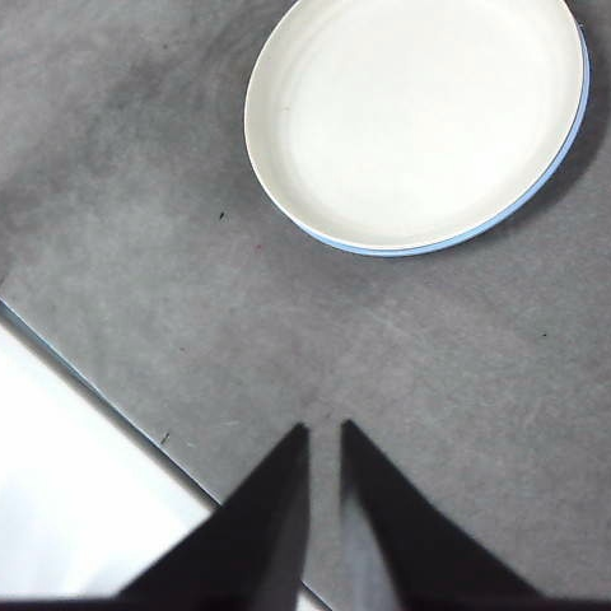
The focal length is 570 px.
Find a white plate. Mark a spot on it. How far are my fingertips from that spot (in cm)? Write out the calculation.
Where the fingertips would meet: at (326, 441), depth: about 12.3 cm
White plate: at (406, 121), depth: about 36.6 cm
Forward = object depth - fingertip depth = 36.6 - 12.3 = 24.3 cm
Right of the fingertips: about 5.3 cm
Down from the fingertips: about -14.6 cm
Straight-line distance = sqrt(forward^2 + right^2 + down^2) = sqrt(24.3^2 + 5.3^2 + (-14.6)^2) = 28.8 cm
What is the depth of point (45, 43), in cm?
55.2
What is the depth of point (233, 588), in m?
0.068
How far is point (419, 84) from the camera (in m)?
0.370
